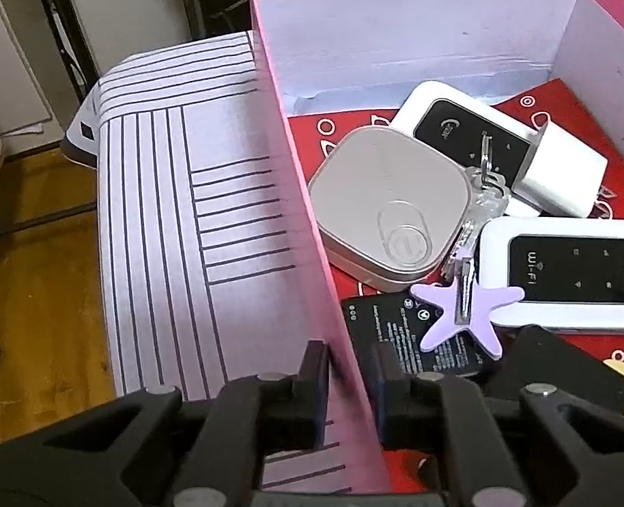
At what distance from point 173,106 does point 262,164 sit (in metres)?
0.09

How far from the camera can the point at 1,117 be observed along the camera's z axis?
3.552 feet

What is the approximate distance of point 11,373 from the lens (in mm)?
923

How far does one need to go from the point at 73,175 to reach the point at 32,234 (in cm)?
17.9

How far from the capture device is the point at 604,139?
27.3 cm

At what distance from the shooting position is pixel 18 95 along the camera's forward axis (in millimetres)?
1052

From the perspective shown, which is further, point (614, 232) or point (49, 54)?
point (49, 54)

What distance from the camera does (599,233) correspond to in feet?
0.75

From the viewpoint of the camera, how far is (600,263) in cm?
22.1

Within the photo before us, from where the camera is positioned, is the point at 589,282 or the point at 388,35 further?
the point at 388,35

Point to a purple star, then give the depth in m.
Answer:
(459,308), 0.222 m

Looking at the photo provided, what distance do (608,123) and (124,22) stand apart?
951mm

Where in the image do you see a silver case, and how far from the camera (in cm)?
[395, 218], 23.5 cm

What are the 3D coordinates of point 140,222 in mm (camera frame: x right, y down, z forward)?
(-99, -17, 280)

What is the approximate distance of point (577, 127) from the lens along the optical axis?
0.923 feet

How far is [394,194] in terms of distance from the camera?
0.790 ft

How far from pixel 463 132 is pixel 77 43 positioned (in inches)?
37.85

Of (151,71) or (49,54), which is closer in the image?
(151,71)

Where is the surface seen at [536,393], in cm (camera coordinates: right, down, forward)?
(4.3, 2.8, 8.9)
